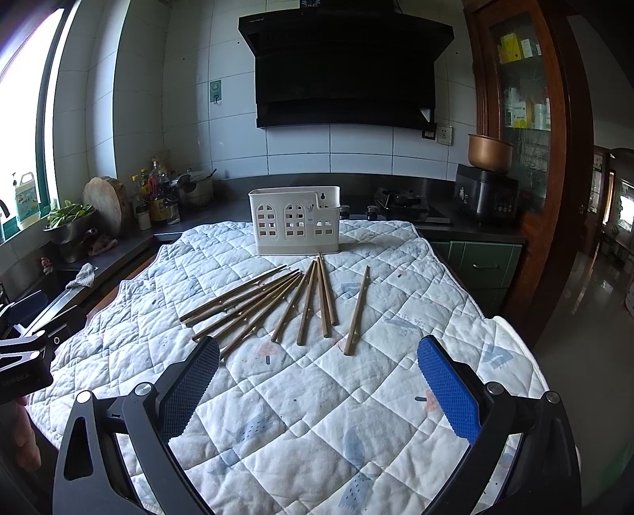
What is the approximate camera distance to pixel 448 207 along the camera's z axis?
1.05 meters

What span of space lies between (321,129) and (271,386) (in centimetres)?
120.2

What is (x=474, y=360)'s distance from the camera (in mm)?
248

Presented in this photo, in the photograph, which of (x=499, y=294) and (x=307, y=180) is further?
(x=307, y=180)

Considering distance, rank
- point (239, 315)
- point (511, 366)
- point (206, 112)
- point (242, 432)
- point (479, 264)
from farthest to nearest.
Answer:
point (206, 112)
point (479, 264)
point (239, 315)
point (511, 366)
point (242, 432)

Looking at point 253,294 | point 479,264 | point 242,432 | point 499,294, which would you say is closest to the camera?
point 242,432

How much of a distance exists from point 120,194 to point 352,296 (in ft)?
3.13

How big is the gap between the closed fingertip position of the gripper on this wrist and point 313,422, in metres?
0.14

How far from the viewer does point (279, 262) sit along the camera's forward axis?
0.52m

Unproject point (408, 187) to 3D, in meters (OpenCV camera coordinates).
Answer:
(0.494, -0.437, 1.188)

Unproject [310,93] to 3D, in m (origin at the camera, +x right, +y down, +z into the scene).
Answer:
(-0.023, -0.830, 0.933)

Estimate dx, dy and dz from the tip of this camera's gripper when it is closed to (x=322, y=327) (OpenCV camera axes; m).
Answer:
(0.008, 0.045, 0.209)

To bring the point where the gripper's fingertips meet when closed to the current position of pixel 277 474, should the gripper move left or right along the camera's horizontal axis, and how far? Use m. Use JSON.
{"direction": "left", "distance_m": 0.034}

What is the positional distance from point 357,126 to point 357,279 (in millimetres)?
986

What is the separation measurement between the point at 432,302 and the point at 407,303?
0.05 meters

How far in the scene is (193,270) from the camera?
498mm

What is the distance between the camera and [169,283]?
44.9cm

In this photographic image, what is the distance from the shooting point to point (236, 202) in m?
1.17

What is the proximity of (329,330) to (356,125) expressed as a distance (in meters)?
1.12

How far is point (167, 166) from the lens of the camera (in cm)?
115.4

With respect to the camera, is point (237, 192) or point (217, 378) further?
point (237, 192)

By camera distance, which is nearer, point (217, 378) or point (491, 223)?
point (217, 378)

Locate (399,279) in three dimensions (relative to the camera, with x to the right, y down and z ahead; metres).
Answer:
(0.159, 0.018, 0.444)

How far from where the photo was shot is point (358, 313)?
1.176 feet

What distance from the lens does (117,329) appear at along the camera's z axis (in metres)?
0.31

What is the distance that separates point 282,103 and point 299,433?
1267mm

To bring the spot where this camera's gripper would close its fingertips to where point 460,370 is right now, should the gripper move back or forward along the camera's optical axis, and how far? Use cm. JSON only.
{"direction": "back", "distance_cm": 5.5}
